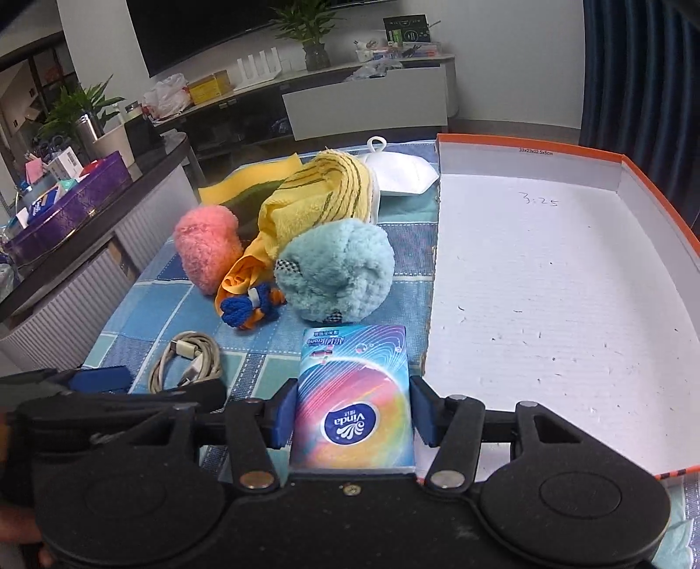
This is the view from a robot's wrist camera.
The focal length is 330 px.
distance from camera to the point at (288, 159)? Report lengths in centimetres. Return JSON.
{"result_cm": 28.8}
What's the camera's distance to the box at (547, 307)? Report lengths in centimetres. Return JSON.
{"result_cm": 19.1}
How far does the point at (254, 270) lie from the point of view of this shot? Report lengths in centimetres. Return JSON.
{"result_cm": 24.7}
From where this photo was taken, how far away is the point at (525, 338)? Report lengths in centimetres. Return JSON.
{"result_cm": 18.0}
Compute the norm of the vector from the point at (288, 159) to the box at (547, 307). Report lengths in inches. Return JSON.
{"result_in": 10.1}
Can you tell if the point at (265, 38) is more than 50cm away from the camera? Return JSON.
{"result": true}
